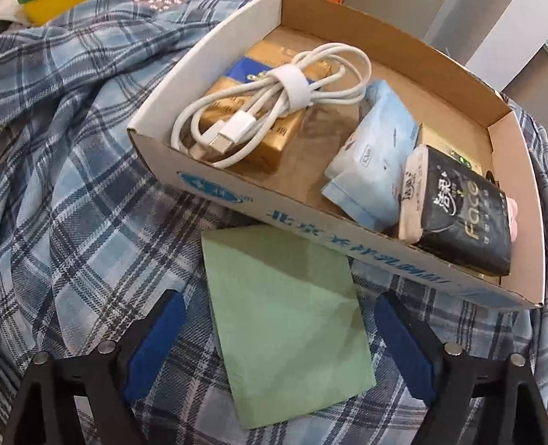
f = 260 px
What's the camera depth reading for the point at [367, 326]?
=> about 4.9 inches
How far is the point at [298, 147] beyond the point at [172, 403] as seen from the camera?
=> about 1.8 inches
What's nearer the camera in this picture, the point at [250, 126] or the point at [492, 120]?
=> the point at [250, 126]
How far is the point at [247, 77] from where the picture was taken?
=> about 5.1 inches
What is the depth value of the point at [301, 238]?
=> about 5.1 inches
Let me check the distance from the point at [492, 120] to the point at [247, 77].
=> about 9.2 inches
